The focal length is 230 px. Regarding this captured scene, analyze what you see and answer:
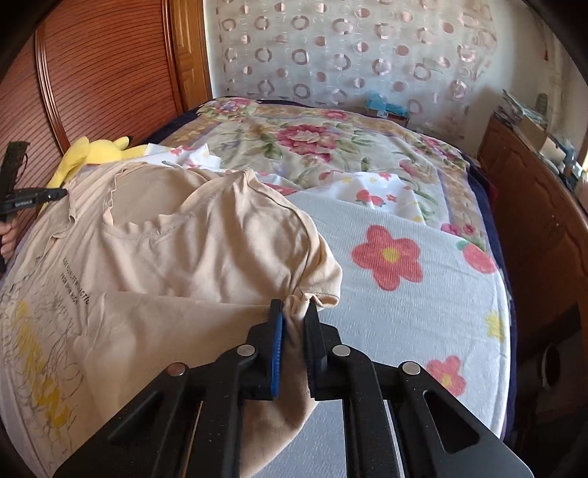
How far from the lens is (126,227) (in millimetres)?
171

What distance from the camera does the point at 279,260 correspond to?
138mm

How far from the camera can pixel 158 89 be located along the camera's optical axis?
77.6 centimetres

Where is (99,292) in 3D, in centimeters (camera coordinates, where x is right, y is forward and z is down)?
(-14.9, 13.1, 3.0)

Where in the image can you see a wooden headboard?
(103, 73)

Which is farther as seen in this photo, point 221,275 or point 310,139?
point 310,139

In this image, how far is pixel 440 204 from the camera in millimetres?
599

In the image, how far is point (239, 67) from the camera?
1434 millimetres

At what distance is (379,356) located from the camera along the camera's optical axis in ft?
0.374

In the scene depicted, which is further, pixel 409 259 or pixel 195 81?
pixel 195 81

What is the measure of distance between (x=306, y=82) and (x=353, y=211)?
179.8cm

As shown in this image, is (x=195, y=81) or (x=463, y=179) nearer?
(x=463, y=179)

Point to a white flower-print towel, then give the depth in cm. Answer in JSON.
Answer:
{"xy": [404, 294], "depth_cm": 13.6}

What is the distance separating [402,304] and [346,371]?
8.2cm

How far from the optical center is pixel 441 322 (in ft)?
0.404

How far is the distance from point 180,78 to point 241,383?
1386 mm

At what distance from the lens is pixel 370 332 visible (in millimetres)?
122

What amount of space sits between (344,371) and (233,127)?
1.030m

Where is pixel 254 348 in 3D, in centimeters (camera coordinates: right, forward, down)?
(-1.3, 7.8, 3.5)
